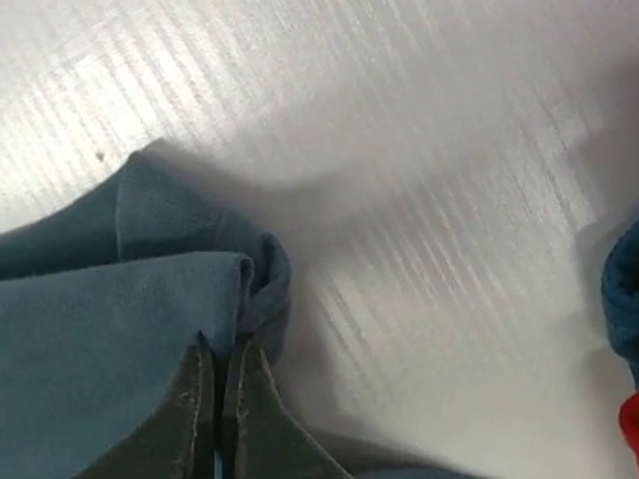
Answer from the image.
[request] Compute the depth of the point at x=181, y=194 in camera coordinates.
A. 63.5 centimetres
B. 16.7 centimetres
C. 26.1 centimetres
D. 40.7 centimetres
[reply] B.
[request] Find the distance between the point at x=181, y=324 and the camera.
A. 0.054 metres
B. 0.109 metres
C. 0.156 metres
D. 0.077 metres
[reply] C.
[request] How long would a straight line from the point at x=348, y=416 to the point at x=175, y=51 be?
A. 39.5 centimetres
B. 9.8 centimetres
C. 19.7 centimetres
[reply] B.
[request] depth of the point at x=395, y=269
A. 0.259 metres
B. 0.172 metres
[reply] B.
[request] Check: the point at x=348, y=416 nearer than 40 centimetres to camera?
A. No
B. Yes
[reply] B.
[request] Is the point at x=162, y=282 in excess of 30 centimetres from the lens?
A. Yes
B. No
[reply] B.
